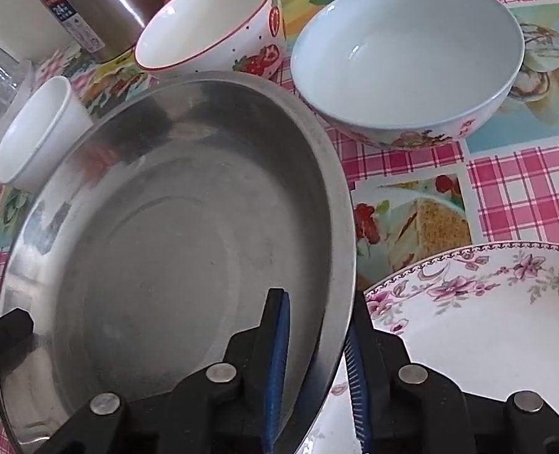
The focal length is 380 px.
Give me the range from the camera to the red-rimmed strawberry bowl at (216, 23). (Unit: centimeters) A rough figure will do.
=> 27 cm
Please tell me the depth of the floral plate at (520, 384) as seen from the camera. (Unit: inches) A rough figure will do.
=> 5 in
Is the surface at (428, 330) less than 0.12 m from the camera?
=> No
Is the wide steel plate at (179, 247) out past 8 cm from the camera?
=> Yes
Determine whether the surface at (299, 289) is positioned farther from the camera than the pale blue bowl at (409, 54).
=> No
